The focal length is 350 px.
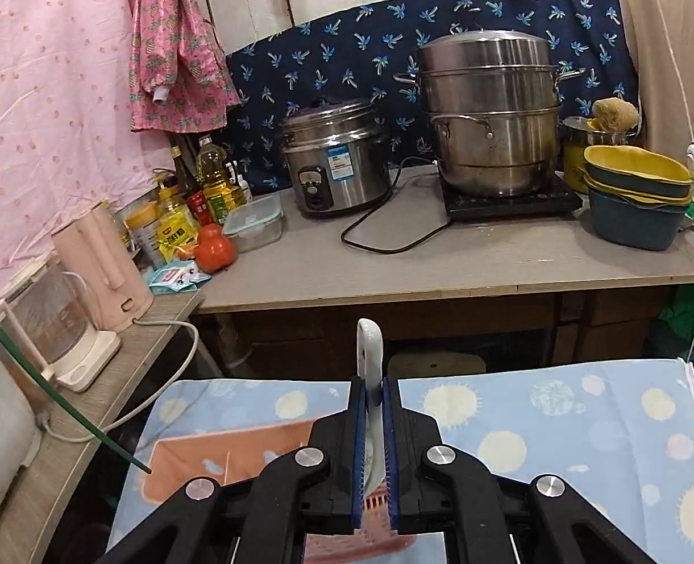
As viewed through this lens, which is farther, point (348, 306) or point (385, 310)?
point (348, 306)

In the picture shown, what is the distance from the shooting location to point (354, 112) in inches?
28.33

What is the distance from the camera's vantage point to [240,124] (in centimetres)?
104.5

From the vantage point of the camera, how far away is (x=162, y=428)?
1.432ft

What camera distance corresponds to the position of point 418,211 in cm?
76.3

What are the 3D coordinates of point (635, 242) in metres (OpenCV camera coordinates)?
(0.492, -0.077, 0.455)

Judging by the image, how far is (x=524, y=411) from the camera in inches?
12.82

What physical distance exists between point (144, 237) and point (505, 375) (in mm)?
856

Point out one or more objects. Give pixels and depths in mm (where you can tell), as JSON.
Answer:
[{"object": "white ceramic spoon", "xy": [372, 355]}, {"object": "caddy", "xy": [366, 531]}, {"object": "green chopstick", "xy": [2, 338]}, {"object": "cloth", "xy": [571, 430], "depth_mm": 285}]

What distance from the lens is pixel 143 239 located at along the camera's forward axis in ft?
2.615

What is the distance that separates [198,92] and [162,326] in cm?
74.0

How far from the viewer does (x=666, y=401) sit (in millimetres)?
257

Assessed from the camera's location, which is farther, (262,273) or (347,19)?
(347,19)

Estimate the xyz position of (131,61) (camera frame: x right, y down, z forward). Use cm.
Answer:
(-63.2, -63.9, 72.2)

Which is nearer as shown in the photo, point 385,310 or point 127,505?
point 127,505

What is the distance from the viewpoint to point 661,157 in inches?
17.62

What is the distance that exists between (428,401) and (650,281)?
0.410m

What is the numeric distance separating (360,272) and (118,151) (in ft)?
2.750
